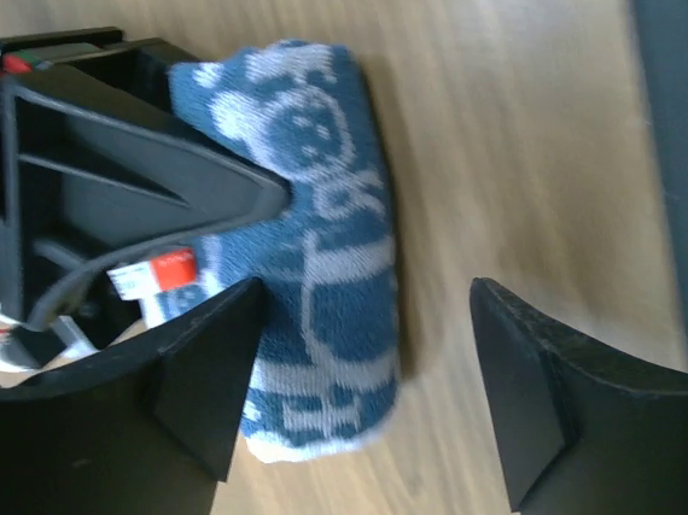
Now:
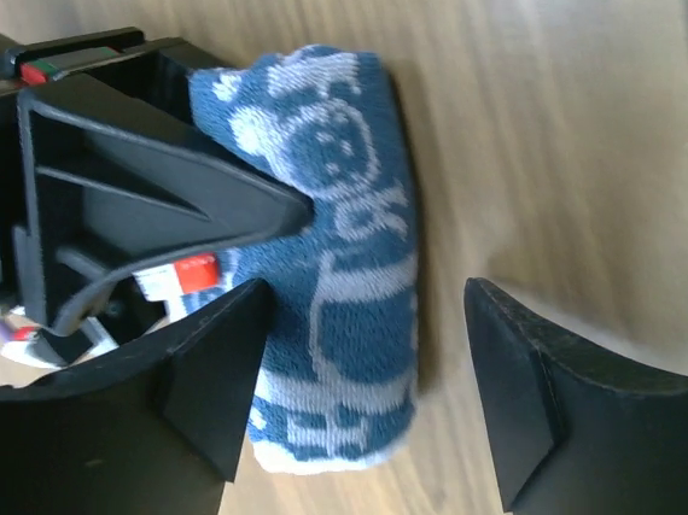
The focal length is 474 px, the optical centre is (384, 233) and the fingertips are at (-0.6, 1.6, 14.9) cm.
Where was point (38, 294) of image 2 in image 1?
[14, 287]
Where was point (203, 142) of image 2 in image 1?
[184, 130]
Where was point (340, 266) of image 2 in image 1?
[324, 245]
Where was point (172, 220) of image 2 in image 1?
[152, 208]
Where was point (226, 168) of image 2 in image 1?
[206, 153]
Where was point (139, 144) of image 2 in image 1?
[122, 129]
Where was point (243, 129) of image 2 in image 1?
[224, 114]
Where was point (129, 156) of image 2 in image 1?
[111, 144]
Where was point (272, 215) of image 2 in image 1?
[252, 199]
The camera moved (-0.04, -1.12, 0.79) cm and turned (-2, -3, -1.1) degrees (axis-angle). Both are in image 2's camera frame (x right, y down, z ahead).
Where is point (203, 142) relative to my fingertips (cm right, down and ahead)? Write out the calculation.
In image 1: (184, 130)
Lens distortion: small
Corrected for the turn = (184, 130) rotated by (2, 3, 1.1) degrees = (213, 111)
Disparity in y = 111 - 142 = -31 px
Pixels from centre = 111 - 233 = -122 px
Depth = (focal length * move down - pixels from centre * move ahead) / disparity = (474 * (-1.12) - (-122) * 0.79) / (-31) = (-530.88 - (-96.38)) / (-31) = -434.5 / (-31) = 14.0 cm
Right of the camera = (x - centre x) * depth / focal length = (203 - 384) * 14.0 / 474 = -5.3 cm
Down from the camera = (y - centre y) * depth / focal length = (142 - 233) * 14.0 / 474 = -2.7 cm
Offset = (right, down, depth) - fingertips = (-5.3, -2.7, 14.0) - (-0.6, 1.6, 14.9) = (-4.7, -4.3, -0.9) cm
Between the fingers? no
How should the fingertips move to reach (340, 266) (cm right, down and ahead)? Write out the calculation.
In image 1: (324, 245)
Lens distortion: small
Corrected for the turn = (324, 245) rotated by (2, 3, 1.1) degrees = (349, 228)
Disparity in y = 228 - 266 = -38 px
Pixels from centre = 228 - 233 = -5 px
Depth = (focal length * move down - pixels from centre * move ahead) / disparity = (474 * (-1.12) - (-5) * 0.79) / (-38) = (-530.88 - (-3.95)) / (-38) = -526.93 / (-38) = 13.9 cm
Right of the camera = (x - centre x) * depth / focal length = (340 - 384) * 13.9 / 474 = -1.3 cm
Down from the camera = (y - centre y) * depth / focal length = (266 - 233) * 13.9 / 474 = 1.0 cm
Offset = (right, down, depth) - fingertips = (-1.3, 1.0, 13.9) - (-0.6, 1.6, 14.9) = (-0.7, -0.6, -1.0) cm
Between the fingers? maybe
